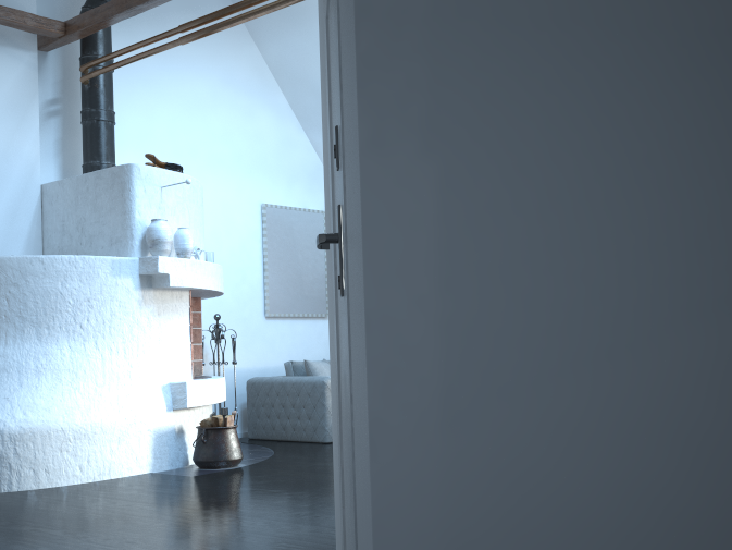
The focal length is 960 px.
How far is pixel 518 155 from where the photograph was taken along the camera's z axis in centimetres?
141

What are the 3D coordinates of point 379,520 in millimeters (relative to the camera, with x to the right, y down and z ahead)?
(21, 397, 1548)

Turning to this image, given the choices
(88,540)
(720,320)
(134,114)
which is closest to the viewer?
(720,320)

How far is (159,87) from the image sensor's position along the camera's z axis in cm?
923

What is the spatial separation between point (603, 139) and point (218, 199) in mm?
8575

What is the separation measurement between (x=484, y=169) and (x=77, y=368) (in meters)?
5.76

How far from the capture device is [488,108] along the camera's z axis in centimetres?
144

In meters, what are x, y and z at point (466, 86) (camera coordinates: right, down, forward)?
(0.15, -0.28, 1.47)

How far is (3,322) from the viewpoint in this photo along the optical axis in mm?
6646

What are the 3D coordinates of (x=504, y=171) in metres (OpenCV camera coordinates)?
(0.20, -0.15, 1.42)

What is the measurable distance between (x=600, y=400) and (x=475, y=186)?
14.4 inches

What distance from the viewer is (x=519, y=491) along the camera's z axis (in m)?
1.38

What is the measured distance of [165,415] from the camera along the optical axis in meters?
7.19

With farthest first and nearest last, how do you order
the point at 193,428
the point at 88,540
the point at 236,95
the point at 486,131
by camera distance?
the point at 236,95
the point at 193,428
the point at 88,540
the point at 486,131

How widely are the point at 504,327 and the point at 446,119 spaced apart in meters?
0.33

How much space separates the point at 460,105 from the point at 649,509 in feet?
2.11

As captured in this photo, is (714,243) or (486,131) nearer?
(714,243)

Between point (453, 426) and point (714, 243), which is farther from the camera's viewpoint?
point (453, 426)

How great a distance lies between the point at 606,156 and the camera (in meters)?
1.32

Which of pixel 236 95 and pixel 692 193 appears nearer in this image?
pixel 692 193

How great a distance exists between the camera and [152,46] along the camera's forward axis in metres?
9.21

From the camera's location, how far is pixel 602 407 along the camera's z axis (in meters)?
1.31

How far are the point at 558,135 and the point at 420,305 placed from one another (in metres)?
0.34
